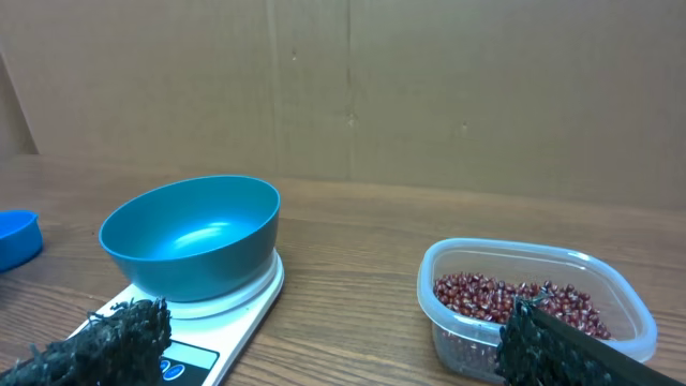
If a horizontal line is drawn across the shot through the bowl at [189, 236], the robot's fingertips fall below it.
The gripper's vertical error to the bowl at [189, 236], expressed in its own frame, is 14.4 cm down.
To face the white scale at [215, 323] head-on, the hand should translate 11.3 cm to the left and 16.7 cm down.
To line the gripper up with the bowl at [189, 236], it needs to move 17.7 cm to the left.
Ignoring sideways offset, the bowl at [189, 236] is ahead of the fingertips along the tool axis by 27.1 cm.
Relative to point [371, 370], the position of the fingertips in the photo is higher.
